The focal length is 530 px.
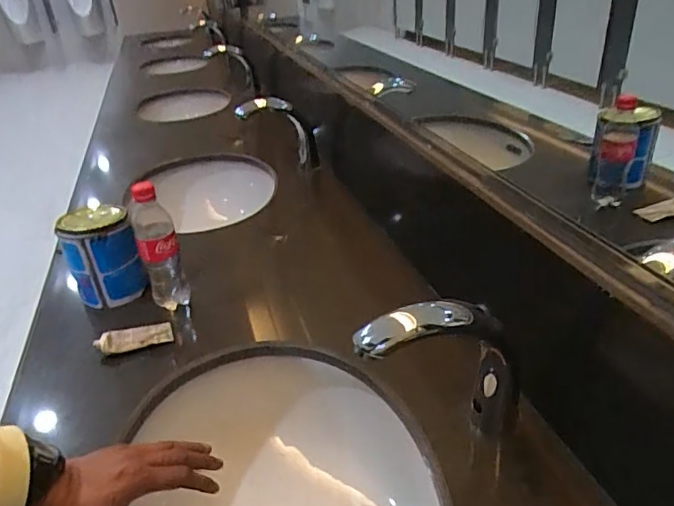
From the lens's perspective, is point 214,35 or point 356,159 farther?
point 214,35

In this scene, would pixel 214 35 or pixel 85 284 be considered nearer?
pixel 85 284

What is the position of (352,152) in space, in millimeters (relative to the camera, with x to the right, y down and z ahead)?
(41, -266, 1391)

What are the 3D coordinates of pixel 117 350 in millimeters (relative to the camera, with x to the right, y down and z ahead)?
(-296, 131, 706)

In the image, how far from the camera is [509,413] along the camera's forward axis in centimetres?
56.3

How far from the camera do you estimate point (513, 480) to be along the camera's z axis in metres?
0.544

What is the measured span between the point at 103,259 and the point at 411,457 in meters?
0.519

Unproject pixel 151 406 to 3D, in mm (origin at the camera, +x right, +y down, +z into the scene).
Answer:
(-238, 197, 673)

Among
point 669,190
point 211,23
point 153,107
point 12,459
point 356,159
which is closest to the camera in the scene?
point 12,459

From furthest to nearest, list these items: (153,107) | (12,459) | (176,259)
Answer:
(153,107), (176,259), (12,459)

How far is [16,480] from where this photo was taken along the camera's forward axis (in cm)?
44.8

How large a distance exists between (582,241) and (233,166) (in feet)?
3.453

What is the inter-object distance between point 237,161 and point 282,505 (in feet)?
2.968

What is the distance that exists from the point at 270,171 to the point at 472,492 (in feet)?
3.063

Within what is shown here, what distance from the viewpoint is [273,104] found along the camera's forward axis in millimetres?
1165

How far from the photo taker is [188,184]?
143.2 centimetres

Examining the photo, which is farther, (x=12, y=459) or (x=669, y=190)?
(x=669, y=190)

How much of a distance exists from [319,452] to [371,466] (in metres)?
0.077

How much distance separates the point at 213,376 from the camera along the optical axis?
2.482 ft

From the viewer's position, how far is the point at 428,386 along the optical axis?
0.667 metres

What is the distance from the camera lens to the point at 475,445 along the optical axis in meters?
0.592

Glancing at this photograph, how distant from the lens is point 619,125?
3.130 feet

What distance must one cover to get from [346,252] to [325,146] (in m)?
0.323
